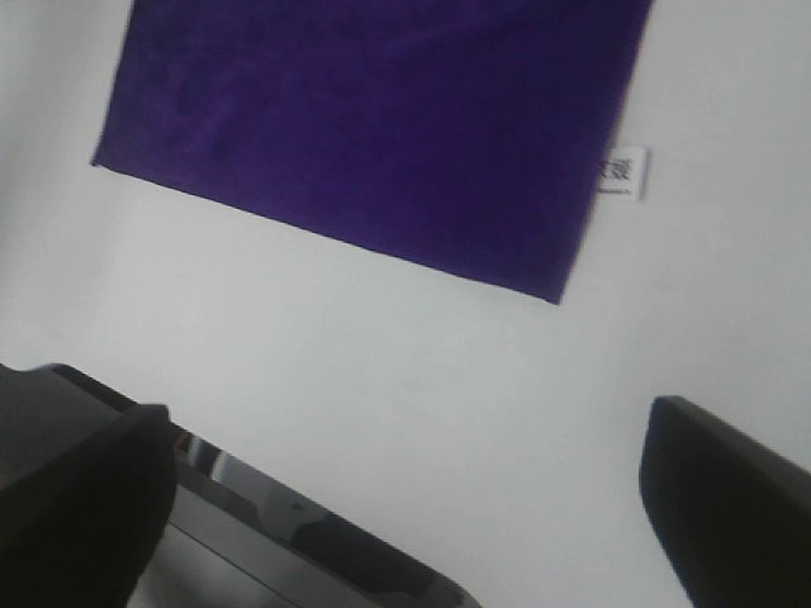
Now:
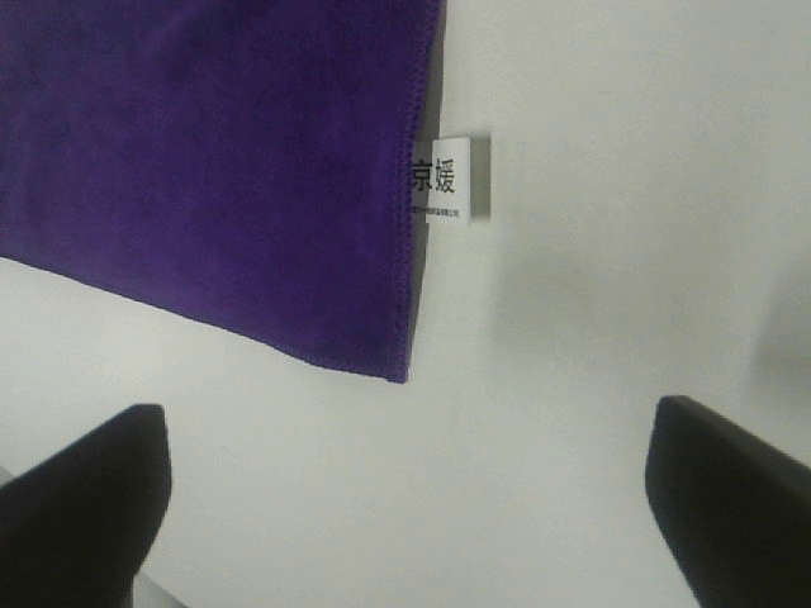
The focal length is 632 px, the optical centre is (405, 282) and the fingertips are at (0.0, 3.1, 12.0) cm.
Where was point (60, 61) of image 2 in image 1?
[285, 41]
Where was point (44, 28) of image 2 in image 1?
[275, 14]
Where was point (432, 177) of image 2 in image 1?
[607, 170]
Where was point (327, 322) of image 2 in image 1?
[505, 257]
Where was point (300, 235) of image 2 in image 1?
[496, 196]
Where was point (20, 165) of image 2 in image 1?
[215, 114]
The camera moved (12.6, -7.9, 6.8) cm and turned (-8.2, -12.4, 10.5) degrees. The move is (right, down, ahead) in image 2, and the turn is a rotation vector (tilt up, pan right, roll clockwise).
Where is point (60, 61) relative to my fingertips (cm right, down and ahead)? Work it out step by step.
Match in image 1: (285, 41)
Lens distortion: small
With the camera's turn undone = (285, 41) rotated by (8.2, 12.4, -10.5) degrees = (368, -46)
Shift in x = 368 - 60 = 308 px
Pixels from centre = 368 - 405 = -37 px
Depth = (focal length * move right - pixels from centre * move ahead) / shift = (632 * 12.6 - (-37) * 6.8) / 308 = (7963.2 - (-251.6)) / 308 = 8214.8 / 308 = 26.7 cm
Right of the camera ~ -14.4 cm
Down from the camera ~ -9.2 cm
From the fingertips = (right, down, depth) - fingertips = (-14.4, -9.2, 26.7) - (0.0, 3.1, 12.0) = (-14.4, -12.3, 14.7) cm
If I closed now, would that point be between the fingertips? no
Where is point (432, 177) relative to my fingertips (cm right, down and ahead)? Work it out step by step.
Match in image 1: (607, 170)
Lens distortion: small
With the camera's turn undone = (607, 170) rotated by (8.2, 12.4, -10.5) degrees = (747, 3)
Shift in x = 747 - 432 = 315 px
Pixels from centre = 747 - 405 = 342 px
Depth = (focal length * move right - pixels from centre * move ahead) / shift = (632 * 12.6 - 342 * 6.8) / 315 = (7963.2 - 2325.6) / 315 = 5637.6 / 315 = 17.9 cm
Right of the camera = (x - centre x) * depth / focal length = (432 - 405) * 17.9 / 632 = 0.8 cm
Down from the camera = (y - centre y) * depth / focal length = (177 - 282) * 17.9 / 632 = -3.0 cm
From the fingertips = (right, down, depth) - fingertips = (0.8, -3.0, 17.9) - (0.0, 3.1, 12.0) = (0.8, -6.1, 5.9) cm
If I closed now, would that point be between the fingertips? no
